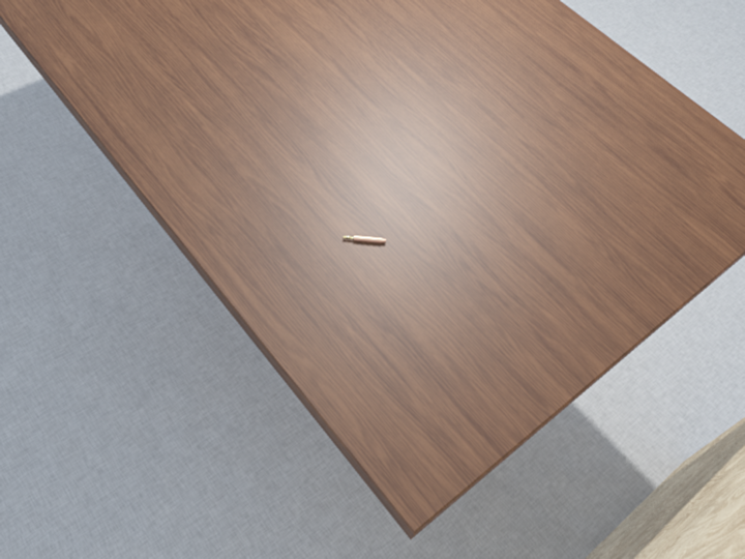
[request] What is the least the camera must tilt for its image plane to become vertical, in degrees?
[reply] 58
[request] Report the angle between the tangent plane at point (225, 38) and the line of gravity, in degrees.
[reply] 90
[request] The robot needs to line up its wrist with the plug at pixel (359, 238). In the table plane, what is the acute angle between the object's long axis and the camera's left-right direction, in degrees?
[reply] 3
